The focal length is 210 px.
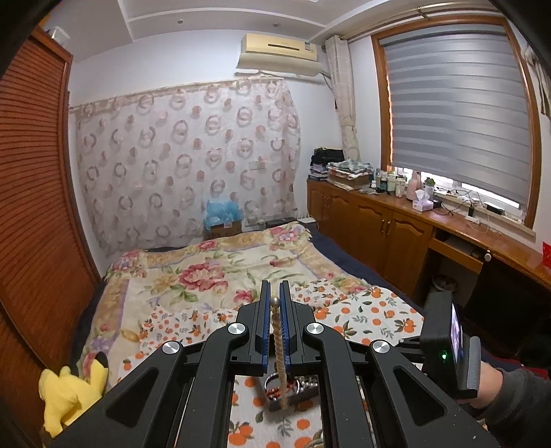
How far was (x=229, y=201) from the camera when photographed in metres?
2.09

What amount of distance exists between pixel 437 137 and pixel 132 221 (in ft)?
9.35

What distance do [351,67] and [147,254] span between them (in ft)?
8.40

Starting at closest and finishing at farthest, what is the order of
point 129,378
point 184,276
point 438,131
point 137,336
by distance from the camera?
1. point 129,378
2. point 137,336
3. point 184,276
4. point 438,131

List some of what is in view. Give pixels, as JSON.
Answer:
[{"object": "grey zebra roller blind", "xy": [455, 114]}]

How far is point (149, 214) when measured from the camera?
179.4 cm

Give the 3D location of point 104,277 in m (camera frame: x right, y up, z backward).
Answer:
(-1.075, -0.270, -0.992)

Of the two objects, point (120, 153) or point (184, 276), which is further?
point (120, 153)

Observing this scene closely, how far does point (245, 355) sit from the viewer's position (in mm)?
69

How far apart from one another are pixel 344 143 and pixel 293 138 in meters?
0.55

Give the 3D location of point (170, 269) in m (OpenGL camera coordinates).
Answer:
(-0.637, -0.210, -1.162)

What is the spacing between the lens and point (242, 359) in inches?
2.63

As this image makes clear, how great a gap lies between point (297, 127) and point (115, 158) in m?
1.88

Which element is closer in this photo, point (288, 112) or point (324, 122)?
point (288, 112)

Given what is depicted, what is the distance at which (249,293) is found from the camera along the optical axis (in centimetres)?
96.2

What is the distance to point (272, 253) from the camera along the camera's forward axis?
1.30 metres

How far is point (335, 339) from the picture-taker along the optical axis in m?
0.07

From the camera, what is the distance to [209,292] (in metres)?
0.97
